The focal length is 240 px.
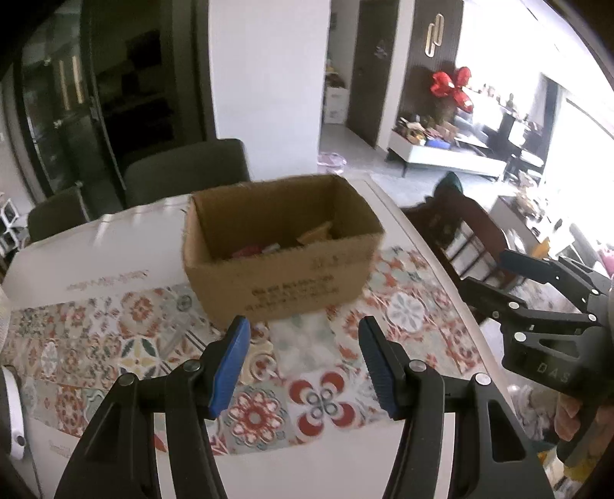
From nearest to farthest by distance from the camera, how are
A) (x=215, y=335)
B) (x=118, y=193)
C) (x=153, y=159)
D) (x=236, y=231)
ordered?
(x=215, y=335) → (x=236, y=231) → (x=153, y=159) → (x=118, y=193)

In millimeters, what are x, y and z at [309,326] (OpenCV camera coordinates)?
(9, 99, 346)

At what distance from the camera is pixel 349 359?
1.032 feet

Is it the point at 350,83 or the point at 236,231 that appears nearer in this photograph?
the point at 236,231

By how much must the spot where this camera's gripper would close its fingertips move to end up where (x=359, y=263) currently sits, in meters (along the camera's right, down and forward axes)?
(0.070, -0.032, 0.159)

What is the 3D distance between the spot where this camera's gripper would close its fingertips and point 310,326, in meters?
0.225

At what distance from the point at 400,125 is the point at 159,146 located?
7.054 feet

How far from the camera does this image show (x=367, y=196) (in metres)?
0.577

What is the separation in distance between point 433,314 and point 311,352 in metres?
0.226

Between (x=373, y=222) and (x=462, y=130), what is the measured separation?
3.059m

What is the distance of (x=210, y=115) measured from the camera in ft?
3.269

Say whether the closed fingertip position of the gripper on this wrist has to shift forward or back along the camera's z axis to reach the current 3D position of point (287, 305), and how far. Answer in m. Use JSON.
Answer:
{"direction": "forward", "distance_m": 0.190}

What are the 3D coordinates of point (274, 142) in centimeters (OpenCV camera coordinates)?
(-17.2, -68.6, 124.4)

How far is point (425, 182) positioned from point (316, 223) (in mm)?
2251

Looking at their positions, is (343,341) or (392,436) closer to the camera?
(392,436)

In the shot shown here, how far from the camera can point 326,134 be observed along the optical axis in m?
2.824

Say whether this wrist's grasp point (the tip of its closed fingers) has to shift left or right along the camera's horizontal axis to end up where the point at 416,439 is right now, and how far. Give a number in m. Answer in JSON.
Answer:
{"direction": "right", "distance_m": 0.030}

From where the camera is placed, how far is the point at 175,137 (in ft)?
3.991

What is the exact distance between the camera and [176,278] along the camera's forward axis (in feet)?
1.271

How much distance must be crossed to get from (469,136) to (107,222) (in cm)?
355.0

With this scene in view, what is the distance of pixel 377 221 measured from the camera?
27.5 cm

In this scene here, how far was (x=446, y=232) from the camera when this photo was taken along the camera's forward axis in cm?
62.4

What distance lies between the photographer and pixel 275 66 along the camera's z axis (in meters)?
0.887

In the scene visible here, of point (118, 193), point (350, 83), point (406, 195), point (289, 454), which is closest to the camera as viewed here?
point (289, 454)

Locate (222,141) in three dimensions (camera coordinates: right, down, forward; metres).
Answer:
(-0.219, -0.323, 0.550)

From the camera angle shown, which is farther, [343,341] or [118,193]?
[118,193]

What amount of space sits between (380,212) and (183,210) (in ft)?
1.569
